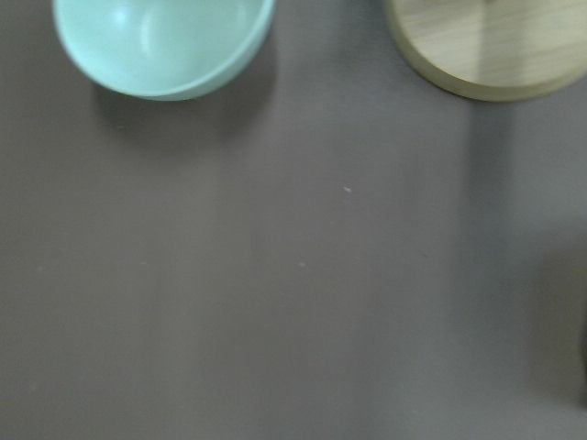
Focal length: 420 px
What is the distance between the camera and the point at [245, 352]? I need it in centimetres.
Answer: 28.1 centimeters
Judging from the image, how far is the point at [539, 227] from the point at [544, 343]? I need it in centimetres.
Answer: 7.0 centimeters
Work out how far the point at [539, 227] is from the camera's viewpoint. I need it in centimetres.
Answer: 26.1 centimeters
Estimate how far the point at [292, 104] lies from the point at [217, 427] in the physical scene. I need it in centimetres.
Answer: 22.2 centimeters
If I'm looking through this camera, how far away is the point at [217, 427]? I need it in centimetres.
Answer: 28.0 centimeters
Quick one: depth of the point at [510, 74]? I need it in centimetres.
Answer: 25.9 centimeters
